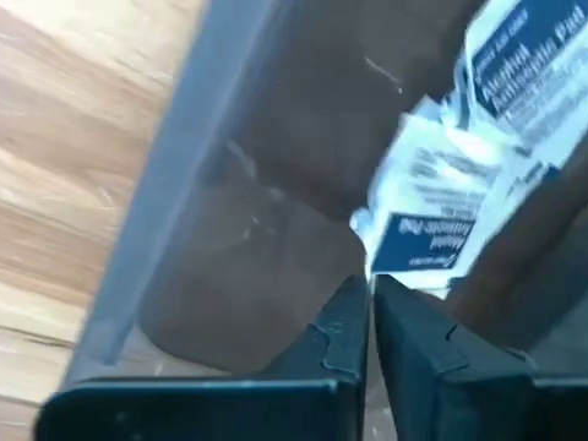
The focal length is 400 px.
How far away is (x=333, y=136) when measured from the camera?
0.118 meters

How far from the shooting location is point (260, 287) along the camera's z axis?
14.5 cm

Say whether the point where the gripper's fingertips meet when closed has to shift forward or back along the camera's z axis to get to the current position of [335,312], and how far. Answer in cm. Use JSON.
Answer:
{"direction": "back", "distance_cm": 2.8}

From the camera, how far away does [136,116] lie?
11.8 centimetres

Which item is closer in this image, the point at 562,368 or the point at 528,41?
the point at 528,41

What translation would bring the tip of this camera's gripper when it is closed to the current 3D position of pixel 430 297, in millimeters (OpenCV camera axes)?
(28, 10, 36)

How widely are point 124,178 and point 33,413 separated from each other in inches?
4.90

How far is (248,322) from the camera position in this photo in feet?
0.505

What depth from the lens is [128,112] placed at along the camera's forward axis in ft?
0.383

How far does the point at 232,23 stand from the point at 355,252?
0.266 ft

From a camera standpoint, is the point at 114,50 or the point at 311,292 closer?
the point at 114,50

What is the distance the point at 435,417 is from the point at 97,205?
0.116m

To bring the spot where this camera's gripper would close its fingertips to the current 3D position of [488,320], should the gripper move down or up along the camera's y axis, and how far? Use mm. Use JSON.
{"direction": "down", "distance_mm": 23}

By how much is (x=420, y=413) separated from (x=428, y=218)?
72 millimetres

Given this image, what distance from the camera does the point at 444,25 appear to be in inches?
4.05

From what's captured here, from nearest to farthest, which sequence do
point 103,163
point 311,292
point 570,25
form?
point 570,25 < point 103,163 < point 311,292

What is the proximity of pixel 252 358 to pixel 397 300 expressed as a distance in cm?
9.7

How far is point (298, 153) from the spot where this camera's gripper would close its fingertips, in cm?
4.6

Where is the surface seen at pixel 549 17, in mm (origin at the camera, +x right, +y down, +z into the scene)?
(68, -54, 98)

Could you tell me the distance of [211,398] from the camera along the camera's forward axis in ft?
0.117

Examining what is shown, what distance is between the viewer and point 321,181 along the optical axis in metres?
0.125

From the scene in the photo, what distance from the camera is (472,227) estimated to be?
0.424 feet

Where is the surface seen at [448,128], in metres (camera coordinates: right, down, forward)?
(0.045, -0.027, 0.111)

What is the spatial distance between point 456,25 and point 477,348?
0.282 ft

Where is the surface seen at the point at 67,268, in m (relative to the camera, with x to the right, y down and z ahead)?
(-0.076, 0.017, 0.143)

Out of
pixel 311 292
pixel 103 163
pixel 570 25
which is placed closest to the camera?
pixel 570 25

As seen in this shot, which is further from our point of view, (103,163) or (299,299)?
(299,299)
